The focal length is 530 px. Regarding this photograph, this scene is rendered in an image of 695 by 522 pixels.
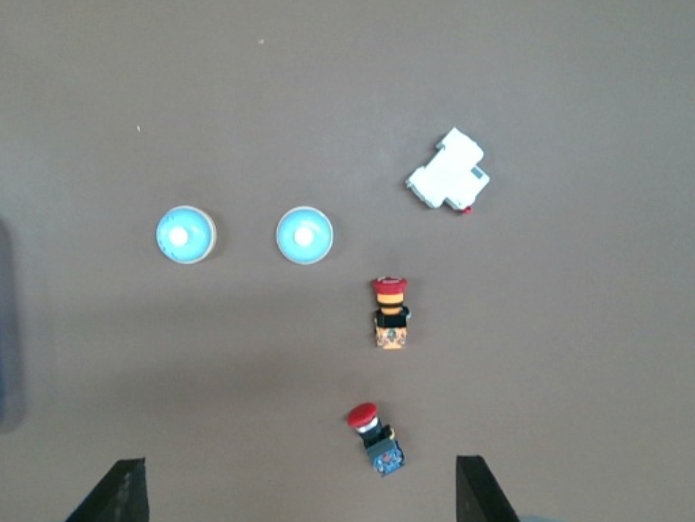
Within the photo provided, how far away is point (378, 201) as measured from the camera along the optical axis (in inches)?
23.44

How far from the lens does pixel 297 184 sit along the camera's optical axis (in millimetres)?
593

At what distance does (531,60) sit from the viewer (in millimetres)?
584

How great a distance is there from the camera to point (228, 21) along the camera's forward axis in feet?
1.888

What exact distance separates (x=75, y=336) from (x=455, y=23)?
1.827 feet

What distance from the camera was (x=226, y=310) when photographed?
0.603 meters

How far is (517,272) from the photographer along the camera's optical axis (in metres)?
0.604

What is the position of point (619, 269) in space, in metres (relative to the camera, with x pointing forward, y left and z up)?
(0.606, -0.312, -0.010)

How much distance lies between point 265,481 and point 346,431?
11.7 cm

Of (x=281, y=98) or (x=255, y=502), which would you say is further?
(x=255, y=502)

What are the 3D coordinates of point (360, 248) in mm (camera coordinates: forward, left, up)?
(599, -14, 15)

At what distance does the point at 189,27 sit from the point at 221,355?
14.47 inches

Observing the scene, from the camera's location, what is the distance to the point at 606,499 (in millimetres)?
629

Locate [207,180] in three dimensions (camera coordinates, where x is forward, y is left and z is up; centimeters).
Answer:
(59.0, 15.9, 9.1)

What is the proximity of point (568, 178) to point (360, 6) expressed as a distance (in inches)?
11.75

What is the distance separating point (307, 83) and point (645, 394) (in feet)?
1.744

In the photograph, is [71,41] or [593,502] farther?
[593,502]

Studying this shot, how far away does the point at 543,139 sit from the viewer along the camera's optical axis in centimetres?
59.2

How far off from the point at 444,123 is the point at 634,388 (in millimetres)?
381

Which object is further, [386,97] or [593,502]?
[593,502]

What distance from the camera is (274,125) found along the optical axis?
58.7cm
